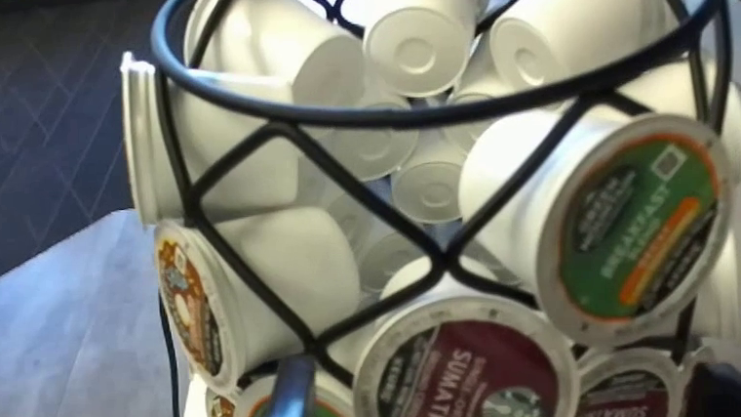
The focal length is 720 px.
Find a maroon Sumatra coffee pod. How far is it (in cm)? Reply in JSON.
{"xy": [468, 397], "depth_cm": 16.2}
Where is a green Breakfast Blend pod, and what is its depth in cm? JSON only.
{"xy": [634, 230], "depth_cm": 14.9}
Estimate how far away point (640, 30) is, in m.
0.22
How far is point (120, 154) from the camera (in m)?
2.57
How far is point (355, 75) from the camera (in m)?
0.24
